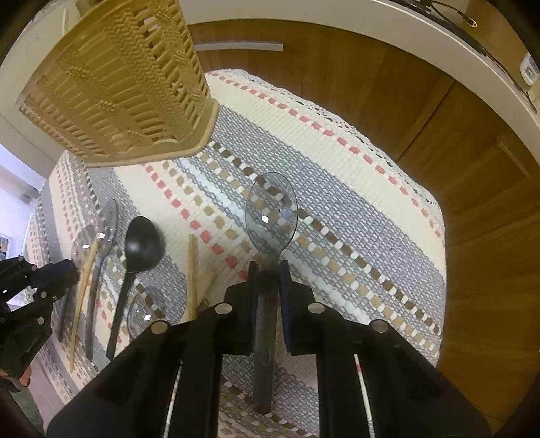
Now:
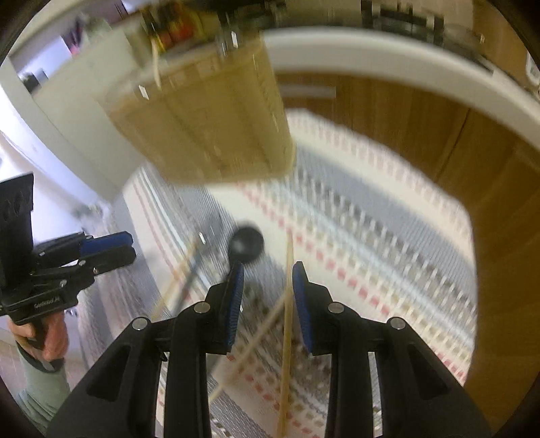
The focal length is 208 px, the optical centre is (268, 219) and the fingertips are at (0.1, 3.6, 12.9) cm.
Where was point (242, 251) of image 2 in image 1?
[136, 252]
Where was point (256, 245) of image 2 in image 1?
[153, 245]
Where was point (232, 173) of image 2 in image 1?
[139, 152]
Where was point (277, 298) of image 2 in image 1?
[181, 311]
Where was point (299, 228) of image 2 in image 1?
[207, 224]
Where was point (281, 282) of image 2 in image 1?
[183, 292]
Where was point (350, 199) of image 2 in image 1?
[280, 186]
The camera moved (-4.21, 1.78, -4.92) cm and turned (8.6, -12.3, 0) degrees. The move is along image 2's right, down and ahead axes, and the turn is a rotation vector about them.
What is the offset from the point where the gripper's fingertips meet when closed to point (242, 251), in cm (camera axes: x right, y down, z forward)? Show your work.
In image 1: (136, 252)
Lens distortion: too large to triangulate
Depth by eye ≈ 18.9 cm
Right of the camera ≈ -2.5 cm
Down from the camera ≈ 3.0 cm
Offset = (right, down, depth) − fingertips = (-2.5, 3.0, 18.9) − (0.1, 3.6, 12.9) = (-2.6, -0.6, 6.0) cm
Between the fingers? no
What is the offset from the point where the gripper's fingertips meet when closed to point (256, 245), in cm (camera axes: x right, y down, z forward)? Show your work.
In image 1: (153, 245)
Lens distortion: too large to triangulate
Depth by eye ≈ 18.8 cm
Right of the camera = (x − centre x) × depth ÷ focal length = (256 − 268) × 18.8 ÷ 208 = -1.1 cm
Down from the camera = (y − centre y) × depth ÷ focal length = (245 − 219) × 18.8 ÷ 208 = 2.4 cm
Offset = (right, down, depth) − fingertips = (-1.1, 2.4, 18.8) − (0.1, 3.6, 12.9) = (-1.2, -1.2, 5.9) cm
Between the fingers? no
